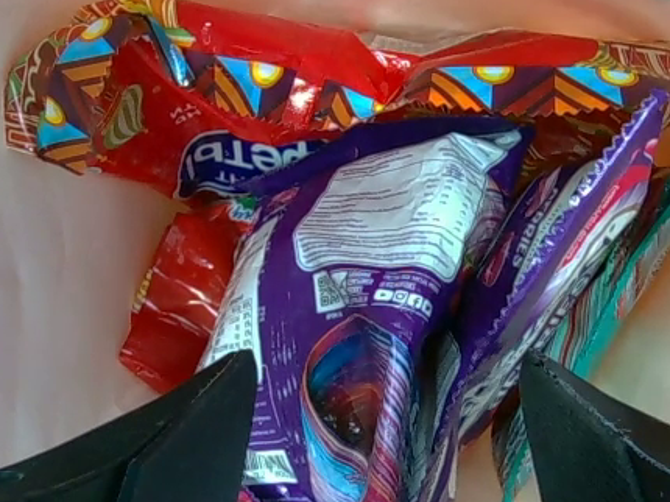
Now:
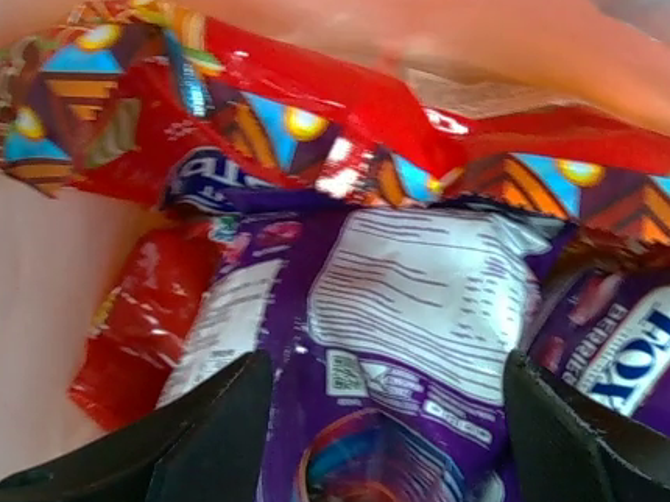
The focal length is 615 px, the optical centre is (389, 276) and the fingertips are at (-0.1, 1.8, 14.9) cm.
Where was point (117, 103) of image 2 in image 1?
[122, 89]
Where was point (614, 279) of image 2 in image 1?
[555, 173]
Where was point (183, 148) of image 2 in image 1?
[189, 131]
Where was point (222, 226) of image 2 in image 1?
[239, 206]
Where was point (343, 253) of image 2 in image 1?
[327, 197]
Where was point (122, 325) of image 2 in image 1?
[160, 298]
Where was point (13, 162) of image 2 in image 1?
[45, 148]
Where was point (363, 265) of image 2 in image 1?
[342, 202]
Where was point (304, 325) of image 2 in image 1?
[293, 258]
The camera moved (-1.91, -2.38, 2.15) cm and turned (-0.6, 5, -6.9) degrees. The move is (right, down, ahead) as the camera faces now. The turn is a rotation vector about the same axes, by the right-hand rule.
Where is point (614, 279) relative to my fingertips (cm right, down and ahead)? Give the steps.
Match in image 1: (555, 173)
Lens distortion: small
With the camera's turn undone = (555, 173) rotated by (0.6, -5, 6.9) degrees = (510, 186)
Parallax in x = 510 - 614 = -104 px
Pixels from centre = 510 - 389 = 121 px
Depth = (focal length × move right - pixels from centre × move ahead) / parallax = (615 × (-1.91) - 121 × 2.15) / (-104) = (-1174.65 - 260.15) / (-104) = -1434.8 / (-104) = 13.8 cm
Right of the camera = (x - centre x) × depth / focal length = (614 - 389) × 13.8 / 615 = 5.0 cm
Down from the camera = (y - centre y) × depth / focal length = (279 - 276) × 13.8 / 615 = 0.1 cm
From the fingertips = (right, down, depth) - fingertips = (5.0, 0.1, 13.8) - (-0.1, 1.8, 14.9) = (5.1, -1.7, -1.1) cm
Between the fingers? no
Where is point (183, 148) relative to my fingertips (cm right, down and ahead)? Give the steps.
Match in image 1: (189, 131)
Lens distortion: small
With the camera's turn undone = (189, 131) rotated by (0.6, -5, 6.9) degrees = (147, 92)
Parallax in y = 92 - 148 = -56 px
Pixels from centre = 92 - 276 = -184 px
Depth = (focal length × move down - pixels from centre × move ahead) / parallax = (615 × (-2.38) - (-184) × 2.15) / (-56) = (-1463.7 - (-395.6)) / (-56) = -1068.1 / (-56) = 19.1 cm
Right of the camera = (x - centre x) × depth / focal length = (183 - 389) × 19.1 / 615 = -6.4 cm
Down from the camera = (y - centre y) × depth / focal length = (148 - 276) × 19.1 / 615 = -4.0 cm
From the fingertips = (right, down, depth) - fingertips = (-6.4, -4.0, 19.1) - (-0.1, 1.8, 14.9) = (-6.3, -5.8, 4.2) cm
Between the fingers? no
